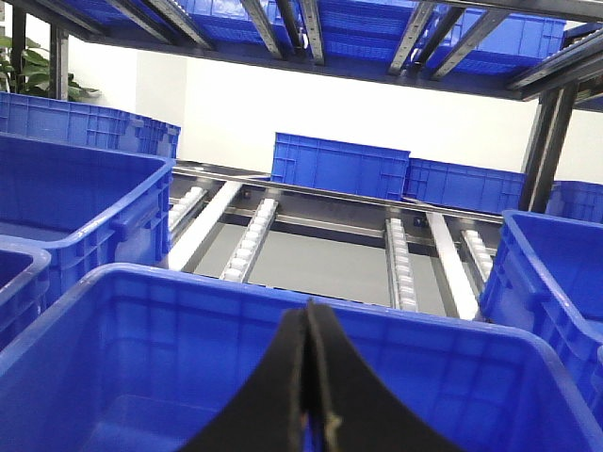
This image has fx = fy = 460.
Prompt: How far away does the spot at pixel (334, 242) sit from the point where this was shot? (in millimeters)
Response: 1101

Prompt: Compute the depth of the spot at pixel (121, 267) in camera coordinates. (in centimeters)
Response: 45.4

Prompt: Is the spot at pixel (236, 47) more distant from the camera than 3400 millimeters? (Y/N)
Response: N

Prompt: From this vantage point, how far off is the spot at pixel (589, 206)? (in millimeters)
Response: 1766

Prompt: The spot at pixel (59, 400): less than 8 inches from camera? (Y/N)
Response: N

